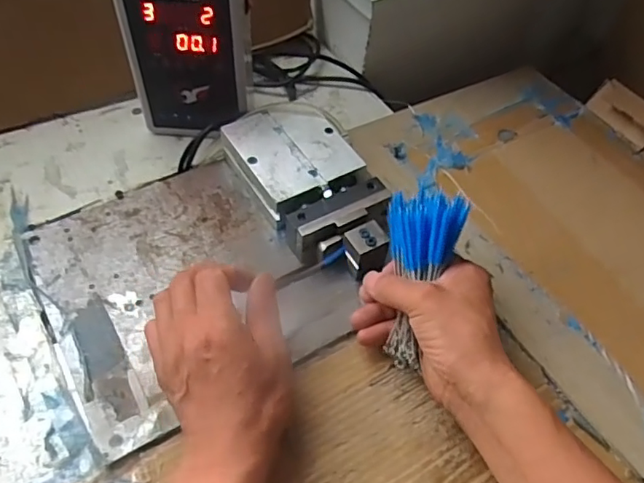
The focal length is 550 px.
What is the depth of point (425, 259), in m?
0.405
